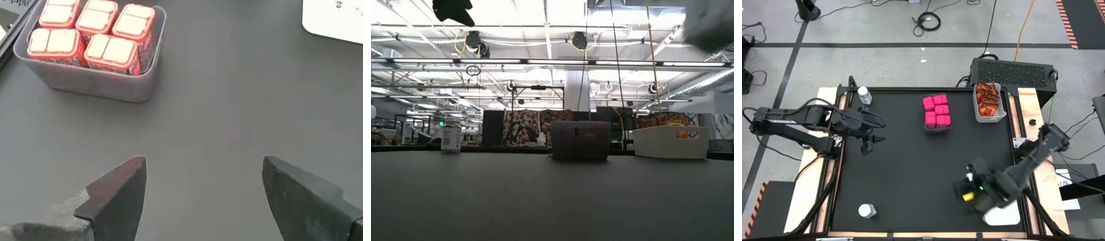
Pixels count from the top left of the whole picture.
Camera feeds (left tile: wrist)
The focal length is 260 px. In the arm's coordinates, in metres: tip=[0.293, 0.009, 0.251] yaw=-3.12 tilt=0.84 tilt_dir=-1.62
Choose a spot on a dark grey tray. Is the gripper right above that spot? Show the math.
Dark grey tray: pixel (85, 82)
Spot straight below the gripper: (173, 234)
Offset right in the picture ~ -0.131 m
Offset up in the picture ~ 0.200 m
Picture right, in the arm's axes = (cos(yaw), sin(yaw)) = (cos(-3.12), sin(-3.12)) = (-1.000, -0.022)
Picture up, in the arm's axes = (-sin(yaw), cos(yaw)) = (0.022, -1.000)
Move = offset right * picture right + offset up * picture up = -0.131 * (-1.000, -0.022) + 0.200 * (0.022, -1.000) = (0.135, -0.197) m
Goal = tip + move = (0.293, 0.009) + (0.135, -0.197) = (0.428, -0.188) m
Distance to move = sqrt(0.135**2 + (-0.197)**2) = 0.239 m
Lined up (within 0.02 m)? 0.239 >= 0.02, so no
